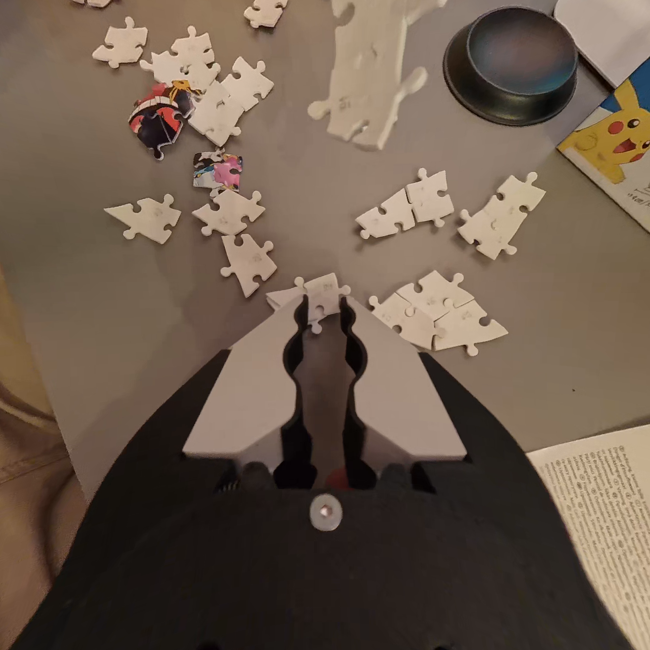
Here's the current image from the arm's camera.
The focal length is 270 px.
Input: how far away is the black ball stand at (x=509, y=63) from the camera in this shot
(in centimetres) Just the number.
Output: 17.7
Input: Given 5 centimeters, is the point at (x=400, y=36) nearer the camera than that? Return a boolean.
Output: False
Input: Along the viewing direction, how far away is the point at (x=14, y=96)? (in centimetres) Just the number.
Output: 18.2
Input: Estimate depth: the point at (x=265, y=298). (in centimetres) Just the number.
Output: 16.0
